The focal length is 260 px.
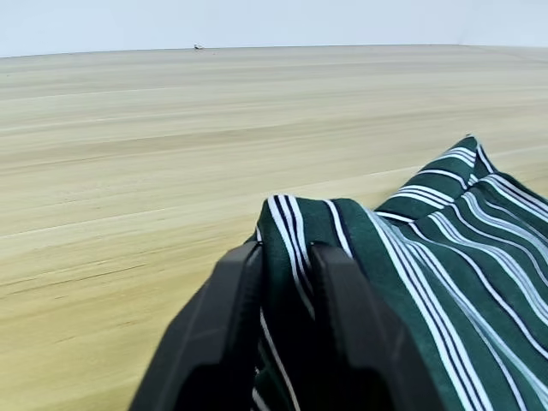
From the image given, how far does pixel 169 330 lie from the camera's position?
61 mm

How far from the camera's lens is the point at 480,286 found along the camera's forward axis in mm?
132

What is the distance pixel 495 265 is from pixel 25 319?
242 mm

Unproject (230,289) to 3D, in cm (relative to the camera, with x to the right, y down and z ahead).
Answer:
(-1.2, 1.7, 6.7)

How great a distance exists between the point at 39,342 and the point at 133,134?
217 mm

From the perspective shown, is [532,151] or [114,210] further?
[532,151]

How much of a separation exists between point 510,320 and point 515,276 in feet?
0.092

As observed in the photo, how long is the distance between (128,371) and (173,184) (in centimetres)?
14.0

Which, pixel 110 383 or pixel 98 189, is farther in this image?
pixel 98 189

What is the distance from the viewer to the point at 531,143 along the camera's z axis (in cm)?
30.7

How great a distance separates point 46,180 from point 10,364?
0.154m

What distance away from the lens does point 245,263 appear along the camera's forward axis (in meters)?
0.077

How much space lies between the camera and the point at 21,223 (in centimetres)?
17.0

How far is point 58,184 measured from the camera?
205 mm

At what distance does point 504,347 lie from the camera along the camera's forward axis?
0.113m

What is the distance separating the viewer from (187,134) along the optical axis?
0.277 meters

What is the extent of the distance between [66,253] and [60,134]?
182mm

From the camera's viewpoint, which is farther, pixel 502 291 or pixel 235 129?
pixel 235 129

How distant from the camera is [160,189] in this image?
0.205 meters

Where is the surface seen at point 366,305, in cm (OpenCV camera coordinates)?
(2.2, 2.0, 6.3)

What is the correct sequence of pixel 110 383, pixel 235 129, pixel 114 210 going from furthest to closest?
pixel 235 129 > pixel 114 210 > pixel 110 383

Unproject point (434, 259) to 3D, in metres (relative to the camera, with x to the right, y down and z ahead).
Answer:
(0.083, 0.020, 0.139)

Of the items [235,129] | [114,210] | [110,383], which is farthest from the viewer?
[235,129]
